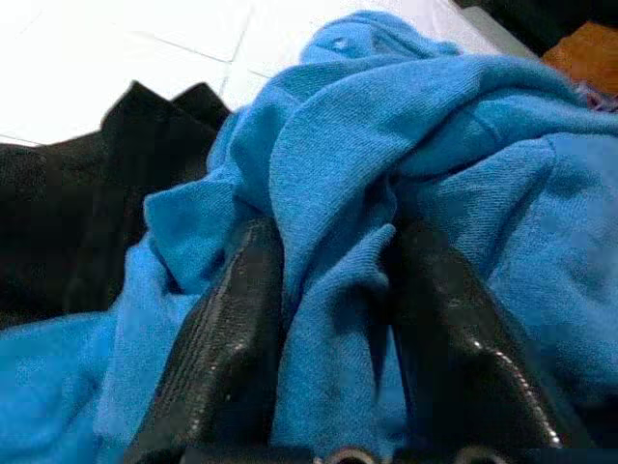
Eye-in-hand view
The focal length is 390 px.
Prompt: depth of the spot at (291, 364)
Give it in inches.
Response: 2.6 inches.

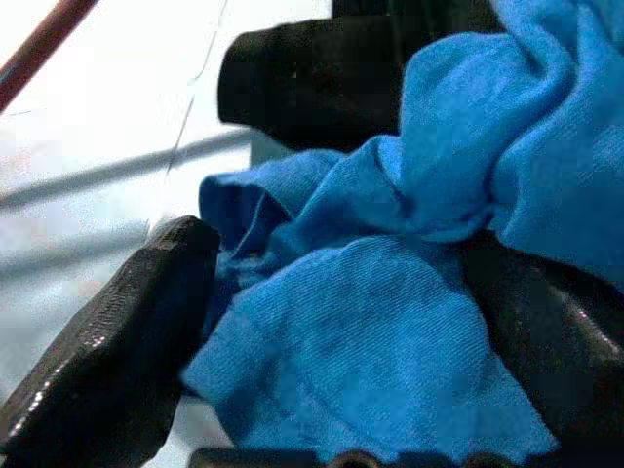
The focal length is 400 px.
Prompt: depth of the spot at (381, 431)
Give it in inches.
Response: 2.8 inches.

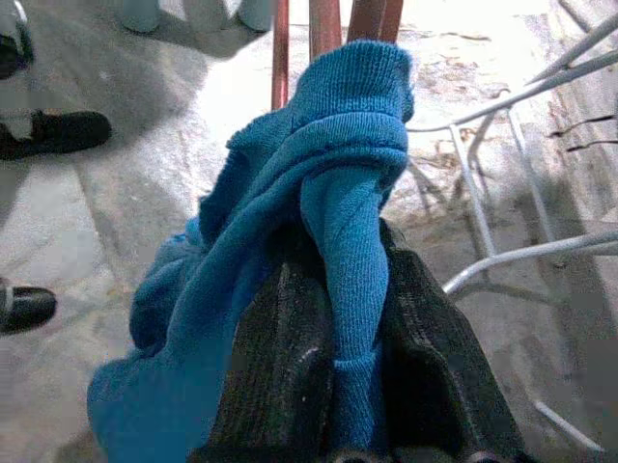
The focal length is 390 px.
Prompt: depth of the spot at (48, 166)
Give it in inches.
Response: 27.5 inches.

